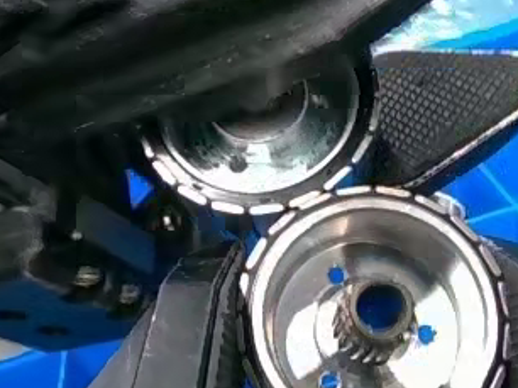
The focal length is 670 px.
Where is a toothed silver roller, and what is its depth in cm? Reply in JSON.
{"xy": [378, 354], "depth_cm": 8.3}
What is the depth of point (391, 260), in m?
0.09
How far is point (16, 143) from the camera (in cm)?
9.4
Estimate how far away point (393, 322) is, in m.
0.09
